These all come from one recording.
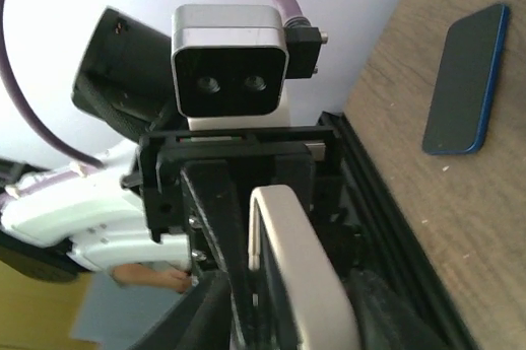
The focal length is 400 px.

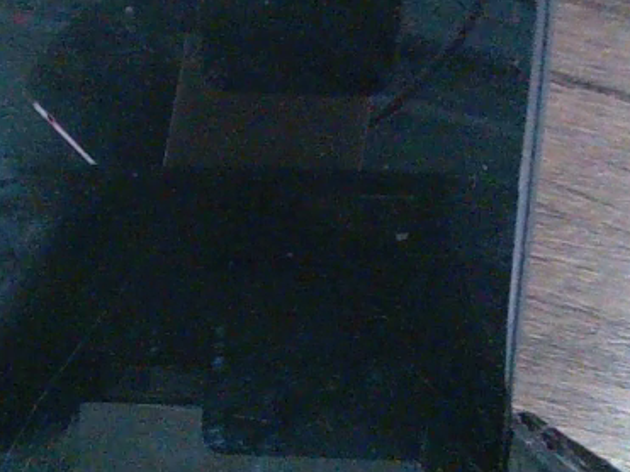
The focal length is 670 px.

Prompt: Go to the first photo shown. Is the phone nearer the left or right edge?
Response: right

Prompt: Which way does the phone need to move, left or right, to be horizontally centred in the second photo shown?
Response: right

